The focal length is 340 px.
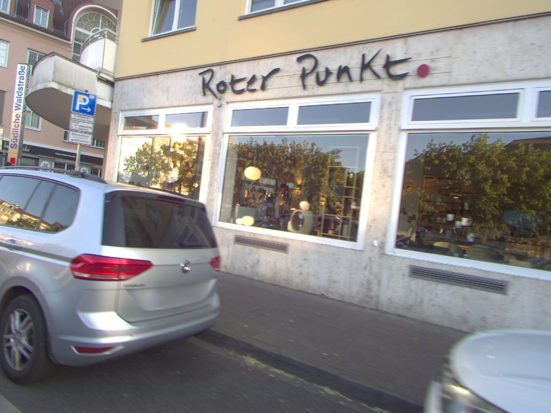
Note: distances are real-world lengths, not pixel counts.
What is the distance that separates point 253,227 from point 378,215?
105 inches

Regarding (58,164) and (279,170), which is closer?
(279,170)

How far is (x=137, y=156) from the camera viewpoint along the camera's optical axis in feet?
31.9

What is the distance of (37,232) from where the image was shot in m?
2.65

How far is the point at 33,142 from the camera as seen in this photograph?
876 inches

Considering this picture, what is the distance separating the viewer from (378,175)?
18.8 feet

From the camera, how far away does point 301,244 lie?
6.31m

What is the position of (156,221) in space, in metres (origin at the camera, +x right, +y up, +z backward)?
(-0.98, -0.12, -2.77)

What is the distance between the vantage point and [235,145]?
7.66 m

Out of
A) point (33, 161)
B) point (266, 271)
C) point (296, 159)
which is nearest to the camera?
point (266, 271)

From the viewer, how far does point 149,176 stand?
1015cm

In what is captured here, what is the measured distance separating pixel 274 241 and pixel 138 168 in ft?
17.8

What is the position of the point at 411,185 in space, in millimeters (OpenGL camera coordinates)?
(4150, 613, -10584)

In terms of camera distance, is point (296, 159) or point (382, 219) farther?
point (296, 159)

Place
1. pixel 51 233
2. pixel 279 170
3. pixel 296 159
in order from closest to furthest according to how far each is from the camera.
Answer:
pixel 51 233 < pixel 296 159 < pixel 279 170

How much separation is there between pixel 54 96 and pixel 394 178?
8641mm

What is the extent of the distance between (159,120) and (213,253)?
603 cm

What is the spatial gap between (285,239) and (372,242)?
160cm

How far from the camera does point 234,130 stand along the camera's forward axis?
23.7ft

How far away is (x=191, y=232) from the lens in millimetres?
3204

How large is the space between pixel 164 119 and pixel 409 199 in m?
7.44

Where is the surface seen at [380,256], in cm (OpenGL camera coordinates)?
(170, -79, -560)

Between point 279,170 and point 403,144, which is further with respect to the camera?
point 279,170
